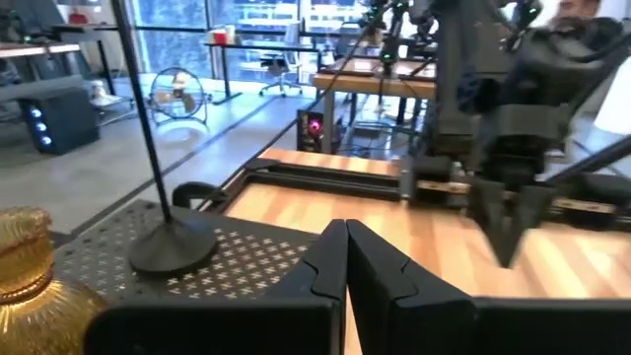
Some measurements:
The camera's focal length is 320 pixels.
> Next, the distance between the spot at x=338, y=128 and the spot at x=444, y=187. I need it in cm.
217
> distance camera the spot at x=204, y=258
I need it in cm.
25
> Which sits in front relative to the camera, the spot at x=338, y=128 or the spot at x=209, y=115?
spot at x=338, y=128
